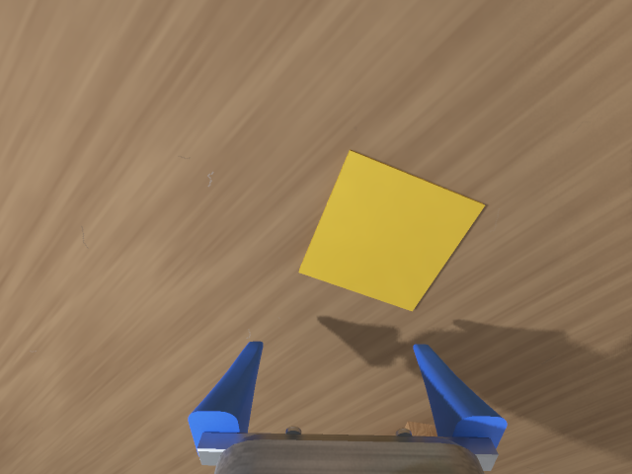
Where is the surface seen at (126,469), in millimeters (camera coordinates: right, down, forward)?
(-176, 217, 270)

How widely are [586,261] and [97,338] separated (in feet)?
0.98

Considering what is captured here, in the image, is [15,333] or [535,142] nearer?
[535,142]

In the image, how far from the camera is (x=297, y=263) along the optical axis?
16.2 cm

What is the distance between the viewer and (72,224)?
0.16 m

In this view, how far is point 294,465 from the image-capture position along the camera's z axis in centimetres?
7.8

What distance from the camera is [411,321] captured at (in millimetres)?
177

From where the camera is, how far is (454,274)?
0.16 m

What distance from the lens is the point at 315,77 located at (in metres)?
0.12

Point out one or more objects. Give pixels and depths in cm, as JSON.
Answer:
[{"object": "tile", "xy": [386, 232], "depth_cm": 14.8}]

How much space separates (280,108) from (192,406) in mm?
226

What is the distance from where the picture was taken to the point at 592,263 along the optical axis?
0.15 m

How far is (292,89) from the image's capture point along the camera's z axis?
12.4cm

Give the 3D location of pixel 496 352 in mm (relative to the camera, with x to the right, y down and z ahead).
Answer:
(115, 74, 185)

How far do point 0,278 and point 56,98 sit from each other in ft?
0.41

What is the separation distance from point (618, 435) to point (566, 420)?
4.7 centimetres

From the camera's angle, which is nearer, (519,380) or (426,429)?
(519,380)

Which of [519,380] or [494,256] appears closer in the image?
[494,256]
